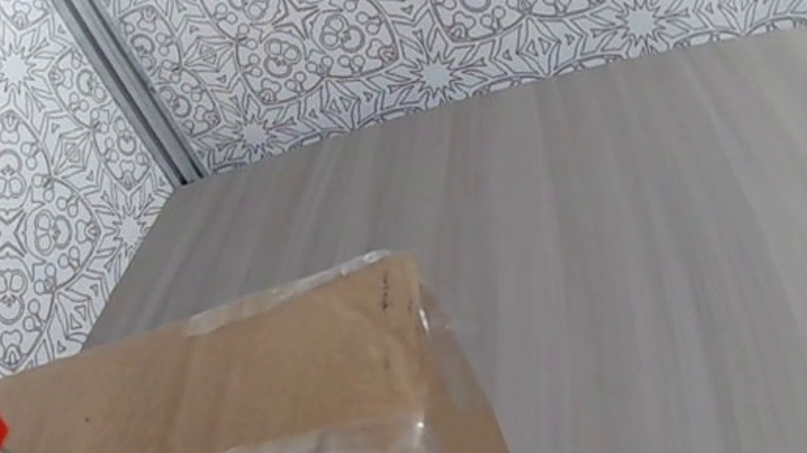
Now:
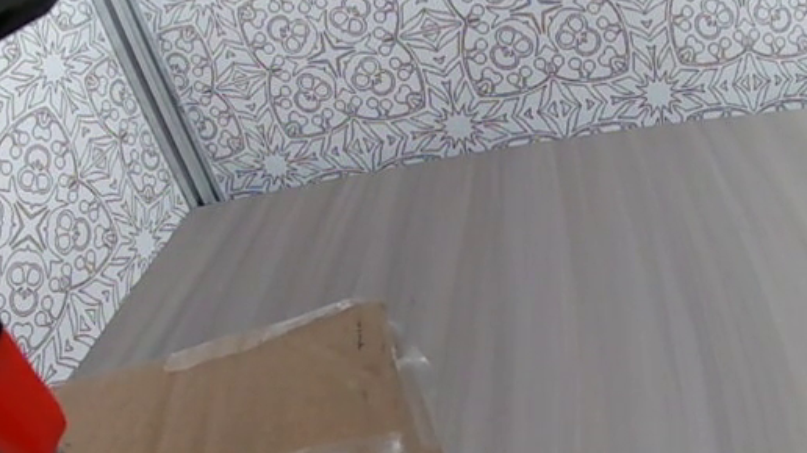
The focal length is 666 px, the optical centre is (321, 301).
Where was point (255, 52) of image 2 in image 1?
[218, 23]
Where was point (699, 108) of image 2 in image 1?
[685, 34]
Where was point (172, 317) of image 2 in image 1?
[158, 307]
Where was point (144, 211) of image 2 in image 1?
[126, 198]
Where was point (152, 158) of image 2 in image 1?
[128, 143]
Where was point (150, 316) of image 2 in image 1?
[138, 307]
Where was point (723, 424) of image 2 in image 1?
[725, 385]
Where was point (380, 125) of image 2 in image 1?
[355, 83]
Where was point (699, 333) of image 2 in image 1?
[697, 283]
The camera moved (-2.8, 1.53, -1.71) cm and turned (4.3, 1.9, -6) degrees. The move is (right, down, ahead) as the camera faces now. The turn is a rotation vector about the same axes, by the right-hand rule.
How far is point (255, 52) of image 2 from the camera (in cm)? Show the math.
In image 1: (218, 23)
Lens distortion: too large to triangulate
Depth by eye ≈ 64.6 cm
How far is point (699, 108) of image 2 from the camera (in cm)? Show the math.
In image 1: (685, 34)
Lens distortion: too large to triangulate
Depth by eye ≈ 54.8 cm
